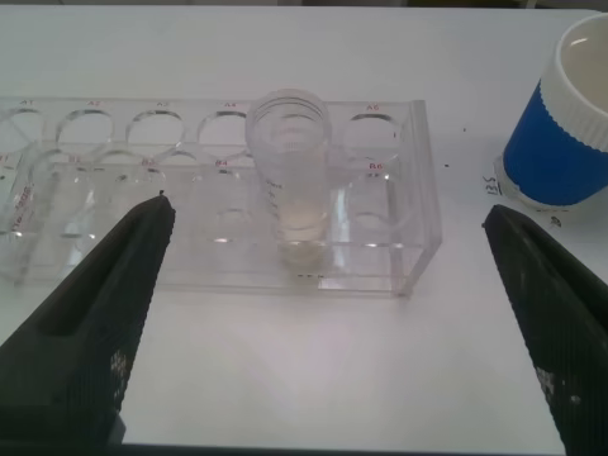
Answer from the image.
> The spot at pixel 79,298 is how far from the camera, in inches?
3.3 inches
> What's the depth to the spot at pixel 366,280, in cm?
24.2 centimeters
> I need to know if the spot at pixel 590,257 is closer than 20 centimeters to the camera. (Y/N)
N
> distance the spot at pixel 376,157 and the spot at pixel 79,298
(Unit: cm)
15.2 centimeters
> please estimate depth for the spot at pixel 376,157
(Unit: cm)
20.2 centimeters
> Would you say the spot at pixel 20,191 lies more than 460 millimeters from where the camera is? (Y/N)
N
